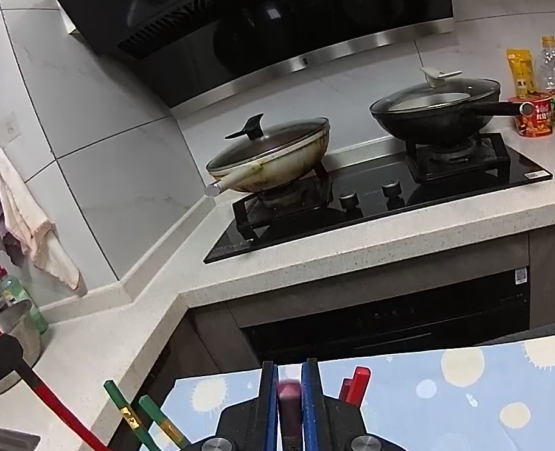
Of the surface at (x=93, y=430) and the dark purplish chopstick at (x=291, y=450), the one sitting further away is the surface at (x=93, y=430).
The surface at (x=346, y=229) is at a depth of 71.0 cm.
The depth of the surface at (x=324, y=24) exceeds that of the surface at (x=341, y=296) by 23.8 cm.
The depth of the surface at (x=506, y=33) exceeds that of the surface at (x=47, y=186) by 18.3 cm.
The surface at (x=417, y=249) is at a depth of 59.9 cm.
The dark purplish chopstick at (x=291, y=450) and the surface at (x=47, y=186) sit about 79.8 cm from each other.
